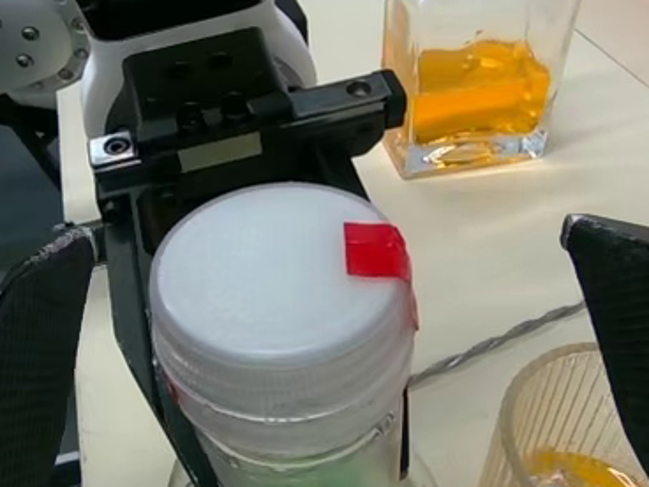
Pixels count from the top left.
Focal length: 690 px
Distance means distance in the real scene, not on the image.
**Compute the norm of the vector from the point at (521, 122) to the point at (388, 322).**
34.6 cm

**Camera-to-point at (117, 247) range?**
15.3 cm

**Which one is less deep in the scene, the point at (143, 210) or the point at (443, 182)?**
the point at (143, 210)

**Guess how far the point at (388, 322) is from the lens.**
8.9 cm

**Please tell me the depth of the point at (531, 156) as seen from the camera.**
42.9 cm

